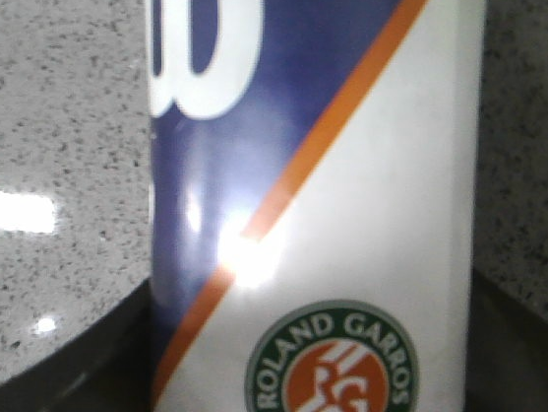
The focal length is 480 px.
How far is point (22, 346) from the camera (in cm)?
20.2
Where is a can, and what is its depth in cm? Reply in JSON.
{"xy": [315, 62], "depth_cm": 6.6}
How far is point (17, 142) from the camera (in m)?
0.193
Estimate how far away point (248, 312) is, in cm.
7.0
